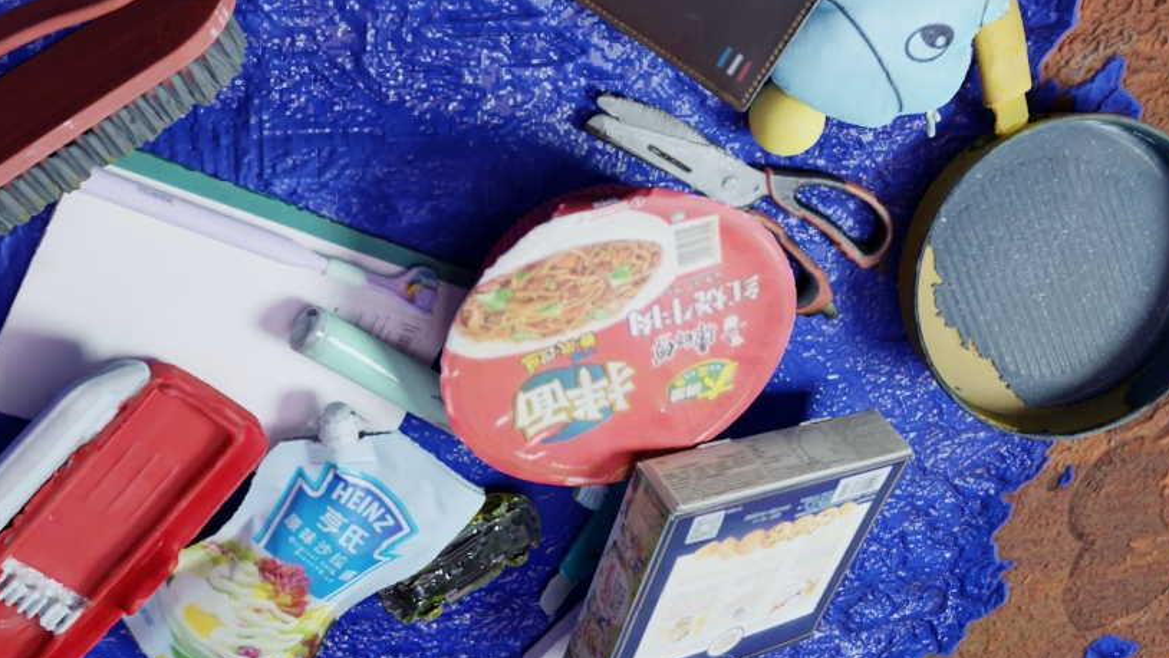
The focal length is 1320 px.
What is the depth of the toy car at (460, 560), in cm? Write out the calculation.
Endpoints: (400, 623), (532, 503)
True span ~ 10.4 cm
Span in the image = sqrt((532 - 400)**2 + (623 - 503)**2) = 178 px
Distance from the camera = focal length * true span / span in the image = 1320 * 10.4 / 178 = 77.1 cm
